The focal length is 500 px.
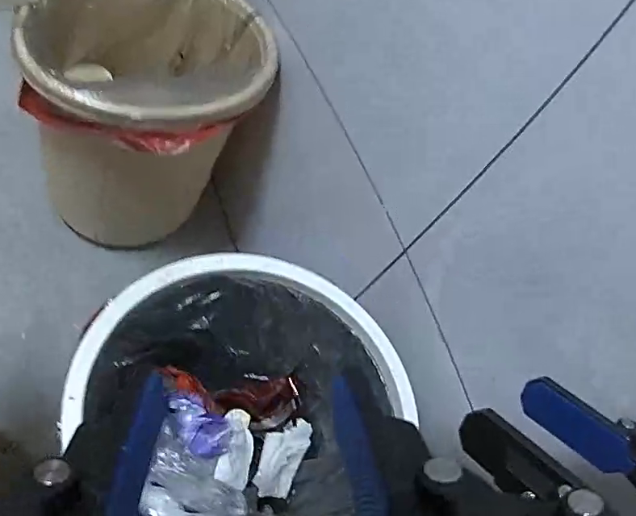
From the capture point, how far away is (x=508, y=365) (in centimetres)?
30.2

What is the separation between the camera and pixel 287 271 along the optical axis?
36.4cm

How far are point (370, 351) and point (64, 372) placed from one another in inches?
13.75

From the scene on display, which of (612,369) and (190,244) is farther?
(190,244)

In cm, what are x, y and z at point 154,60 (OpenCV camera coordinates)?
(-20.2, -25.3, 56.9)

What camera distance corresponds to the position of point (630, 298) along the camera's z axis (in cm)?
22.2

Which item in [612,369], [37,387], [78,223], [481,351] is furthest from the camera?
[78,223]

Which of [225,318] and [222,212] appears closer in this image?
[225,318]

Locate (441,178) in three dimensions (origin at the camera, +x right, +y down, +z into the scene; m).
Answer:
(0.087, -0.054, 0.333)

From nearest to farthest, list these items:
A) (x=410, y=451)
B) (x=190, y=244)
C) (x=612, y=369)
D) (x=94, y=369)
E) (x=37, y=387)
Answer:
(x=410, y=451) < (x=612, y=369) < (x=94, y=369) < (x=37, y=387) < (x=190, y=244)

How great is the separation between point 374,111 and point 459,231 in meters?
0.125

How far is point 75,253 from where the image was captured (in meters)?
0.568

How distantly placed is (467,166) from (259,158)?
31.7cm

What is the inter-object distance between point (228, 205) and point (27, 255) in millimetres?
281

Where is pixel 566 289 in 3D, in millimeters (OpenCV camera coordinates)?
(143, 18, 258)

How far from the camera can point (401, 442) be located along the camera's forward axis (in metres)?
0.093

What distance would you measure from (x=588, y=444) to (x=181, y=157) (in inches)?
16.58

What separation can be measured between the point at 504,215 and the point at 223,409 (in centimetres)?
28.4

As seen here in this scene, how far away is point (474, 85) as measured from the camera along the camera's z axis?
0.956ft

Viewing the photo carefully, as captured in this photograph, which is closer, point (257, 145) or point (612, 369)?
point (612, 369)

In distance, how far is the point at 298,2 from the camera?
0.447 meters

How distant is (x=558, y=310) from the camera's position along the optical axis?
26.4cm

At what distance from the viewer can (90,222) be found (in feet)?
1.781
